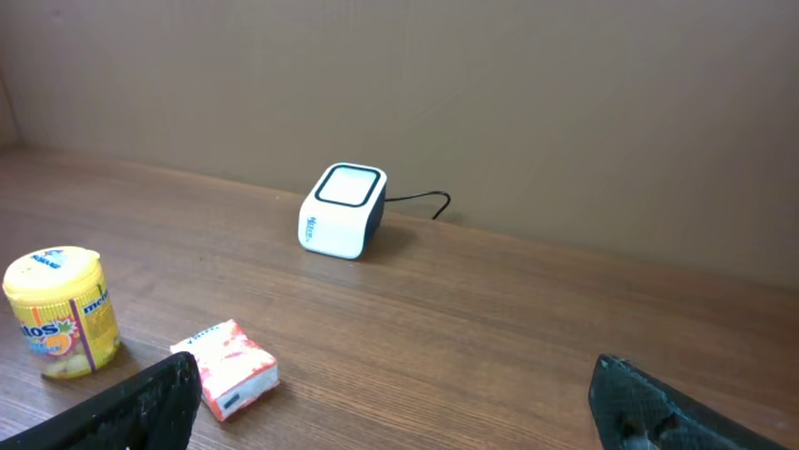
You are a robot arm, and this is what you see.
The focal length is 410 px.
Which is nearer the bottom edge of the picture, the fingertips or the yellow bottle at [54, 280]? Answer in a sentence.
The fingertips are closer to the bottom edge than the yellow bottle at [54, 280].
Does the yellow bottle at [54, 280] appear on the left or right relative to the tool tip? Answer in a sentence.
To bring the tool in line with the yellow bottle, nudge it left.
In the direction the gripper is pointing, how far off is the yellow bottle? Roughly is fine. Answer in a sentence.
Looking down the gripper's axis, the fingertips are behind the yellow bottle by 174 mm.
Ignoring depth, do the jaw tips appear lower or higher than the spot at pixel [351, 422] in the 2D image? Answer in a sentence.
The jaw tips are higher in the 2D image.
